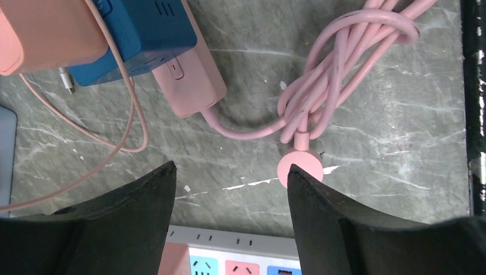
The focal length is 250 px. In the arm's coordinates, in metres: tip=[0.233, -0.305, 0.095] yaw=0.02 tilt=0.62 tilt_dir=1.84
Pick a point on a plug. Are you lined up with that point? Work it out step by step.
Plug: pixel (188, 77)
Spot straight below the gripper: (250, 134)
Offset right in the image ~ -0.046 m
Offset up in the image ~ 0.050 m
Image right, in the arm's axes = (cos(yaw), sin(yaw)) = (cos(0.02), sin(0.02)) = (1.000, 0.020)
Image up, in the arm's axes = (-sin(yaw), cos(yaw)) = (-0.020, 1.000)
Move = offset right * image right + offset up * image up = -0.046 * (1.000, 0.020) + 0.050 * (-0.020, 1.000) = (-0.047, 0.049) m
Goal = tip + move = (0.233, -0.305) + (-0.047, 0.049) = (0.186, -0.256) m
Distance to move = sqrt((-0.047)**2 + 0.049**2) = 0.068 m
Lined up (within 0.02 m)? 0.068 >= 0.02, so no
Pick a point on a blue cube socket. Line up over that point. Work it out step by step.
Blue cube socket: pixel (149, 25)
Spot straight below the gripper: (250, 134)
Offset right in the image ~ -0.045 m
Offset up in the image ~ 0.080 m
Image right, in the arm's axes = (cos(yaw), sin(yaw)) = (cos(0.02), sin(0.02)) = (1.000, 0.020)
Image up, in the arm's axes = (-sin(yaw), cos(yaw)) = (-0.020, 1.000)
Move = offset right * image right + offset up * image up = -0.045 * (1.000, 0.020) + 0.080 * (-0.020, 1.000) = (-0.047, 0.079) m
Goal = tip + move = (0.233, -0.305) + (-0.047, 0.079) = (0.186, -0.226) m
Distance to move = sqrt((-0.047)**2 + 0.079**2) = 0.092 m
Already lined up (within 0.02 m)? 0.092 >= 0.02, so no
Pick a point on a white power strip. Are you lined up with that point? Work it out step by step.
White power strip: pixel (263, 254)
Spot straight below the gripper: (250, 134)
Offset right in the image ~ 0.018 m
Offset up in the image ~ -0.113 m
Image right, in the arm's axes = (cos(yaw), sin(yaw)) = (cos(0.02), sin(0.02)) = (1.000, 0.020)
Image up, in the arm's axes = (-sin(yaw), cos(yaw)) = (-0.020, 1.000)
Move = offset right * image right + offset up * image up = 0.018 * (1.000, 0.020) + (-0.113) * (-0.020, 1.000) = (0.020, -0.113) m
Goal = tip + move = (0.233, -0.305) + (0.020, -0.113) = (0.253, -0.418) m
Distance to move = sqrt(0.020**2 + (-0.113)**2) = 0.115 m
Lined up (within 0.02 m)? 0.115 >= 0.02, so no
